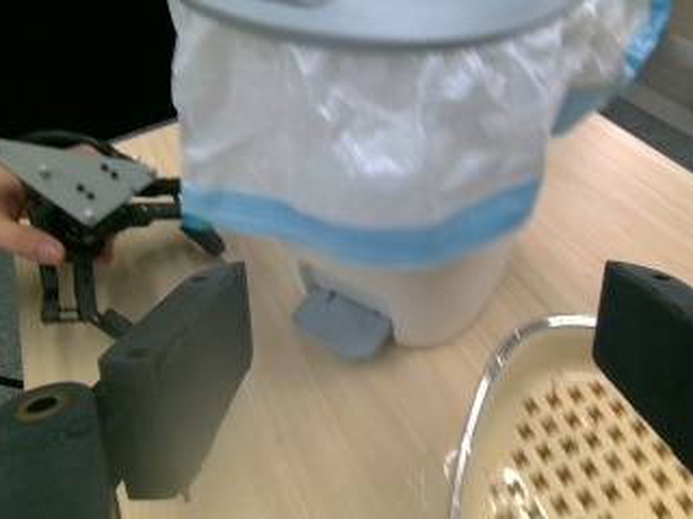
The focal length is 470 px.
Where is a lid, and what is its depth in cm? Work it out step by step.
Position in the image: (410, 24)
Edge pixels: (224, 23), (542, 23)
Size in pixels = 542 − 224 = 318 px
Real size ≈ 11.6 cm
Distance = focal length × real size ÷ size in pixels = 470 × 11.6 ÷ 318 = 17.1 cm
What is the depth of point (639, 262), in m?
0.397
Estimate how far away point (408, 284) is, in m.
0.281
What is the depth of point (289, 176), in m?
0.203
